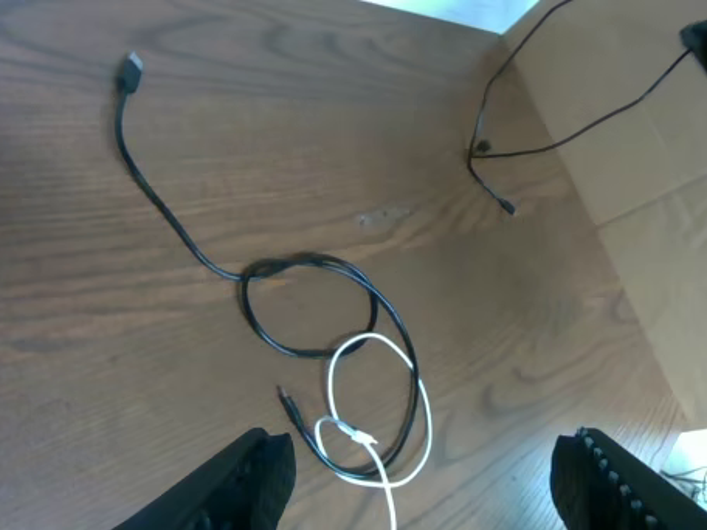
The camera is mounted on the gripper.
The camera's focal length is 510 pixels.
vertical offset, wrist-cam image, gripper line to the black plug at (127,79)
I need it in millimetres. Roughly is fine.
up: 39
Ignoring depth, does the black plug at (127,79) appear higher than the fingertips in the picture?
yes
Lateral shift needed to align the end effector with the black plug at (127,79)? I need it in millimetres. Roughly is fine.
left: 245
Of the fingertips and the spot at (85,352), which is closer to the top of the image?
the spot at (85,352)
